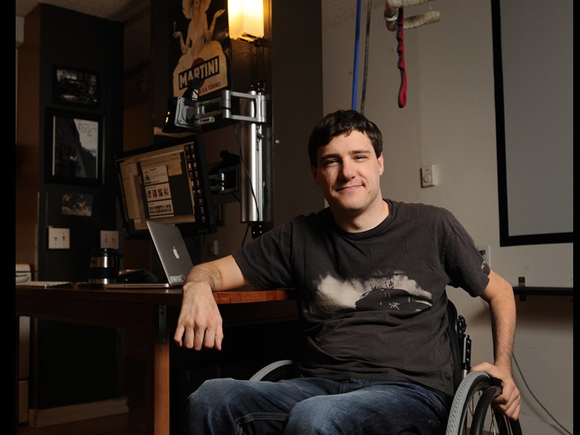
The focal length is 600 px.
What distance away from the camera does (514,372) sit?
285 cm

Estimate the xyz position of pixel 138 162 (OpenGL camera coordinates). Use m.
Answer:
(-0.59, 0.21, -2.37)

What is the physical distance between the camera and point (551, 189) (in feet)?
8.80

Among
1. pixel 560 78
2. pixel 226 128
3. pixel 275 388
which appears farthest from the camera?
pixel 226 128

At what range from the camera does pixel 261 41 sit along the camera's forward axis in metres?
2.44

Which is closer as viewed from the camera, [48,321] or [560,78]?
[560,78]

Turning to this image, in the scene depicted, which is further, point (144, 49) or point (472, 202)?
point (144, 49)

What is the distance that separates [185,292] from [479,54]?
7.40ft

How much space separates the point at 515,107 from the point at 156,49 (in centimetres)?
178

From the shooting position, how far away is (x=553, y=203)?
8.76ft

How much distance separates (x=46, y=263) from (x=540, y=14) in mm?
2844

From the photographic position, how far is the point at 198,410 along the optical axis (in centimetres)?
132

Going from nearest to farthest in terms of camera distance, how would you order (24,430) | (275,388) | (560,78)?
(275,388)
(560,78)
(24,430)

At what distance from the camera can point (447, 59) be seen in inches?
127

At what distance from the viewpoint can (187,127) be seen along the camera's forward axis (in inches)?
93.3

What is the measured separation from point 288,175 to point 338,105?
5.19 ft

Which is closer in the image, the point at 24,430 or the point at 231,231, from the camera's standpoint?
the point at 24,430

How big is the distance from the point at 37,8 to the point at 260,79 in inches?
73.7

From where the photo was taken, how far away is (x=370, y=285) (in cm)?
156

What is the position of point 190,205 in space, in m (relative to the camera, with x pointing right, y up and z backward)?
(-0.36, 0.04, -2.17)

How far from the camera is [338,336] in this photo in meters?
1.52

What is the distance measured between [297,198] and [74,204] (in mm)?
1684

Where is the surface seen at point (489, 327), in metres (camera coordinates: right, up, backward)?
(0.99, -0.54, -2.99)
